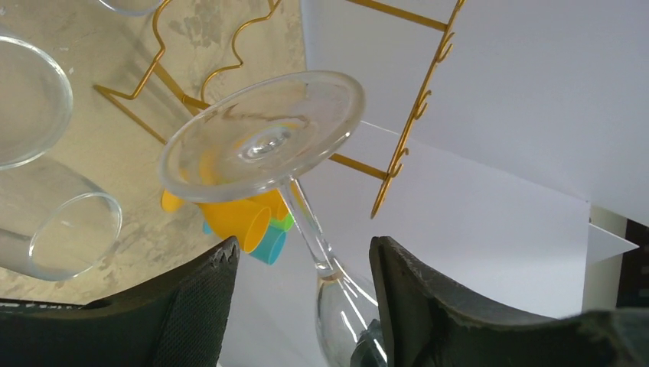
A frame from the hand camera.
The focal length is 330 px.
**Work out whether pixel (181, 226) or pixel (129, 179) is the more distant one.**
I'd go with pixel (181, 226).

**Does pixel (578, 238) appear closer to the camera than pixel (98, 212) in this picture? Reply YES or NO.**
NO.

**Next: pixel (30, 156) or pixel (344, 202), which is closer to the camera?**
Pixel (30, 156) sits closer.

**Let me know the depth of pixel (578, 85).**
The camera is 660mm from pixel (578, 85).

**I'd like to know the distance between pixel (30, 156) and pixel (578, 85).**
It comes to 844mm.

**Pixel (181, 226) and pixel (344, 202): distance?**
About 488mm apart.

